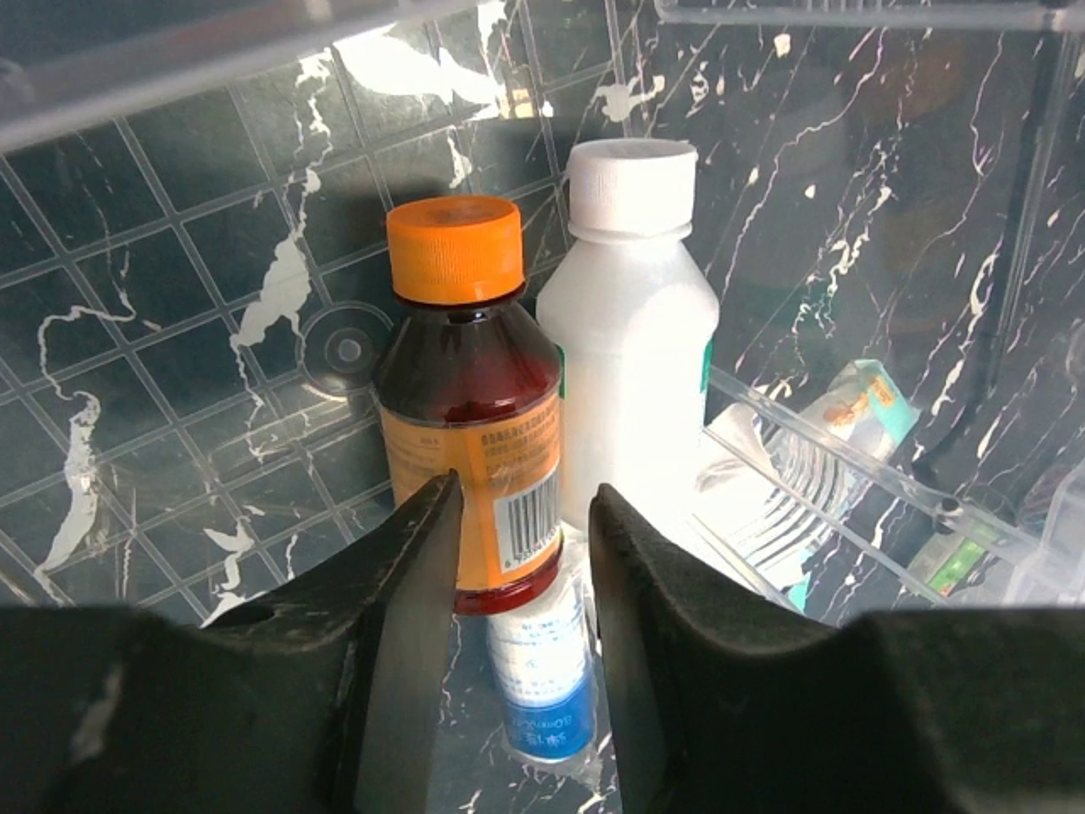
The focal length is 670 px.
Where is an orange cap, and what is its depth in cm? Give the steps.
Location: (453, 246)
Opposite edges: (390, 256), (521, 243)
Apparent span = sqrt((521 - 390)^2 + (256 - 243)^2) = 132 px
Real span ≈ 2.7 cm
Distance from the camera = focal length * real span / apparent span = 670 * 2.7 / 132 = 13.7 cm
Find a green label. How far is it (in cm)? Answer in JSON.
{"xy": [706, 363], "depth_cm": 16.9}
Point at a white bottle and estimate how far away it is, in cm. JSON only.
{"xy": [628, 306], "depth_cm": 15.5}
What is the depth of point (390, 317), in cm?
17.1
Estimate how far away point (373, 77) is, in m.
0.144
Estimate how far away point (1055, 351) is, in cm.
34.6
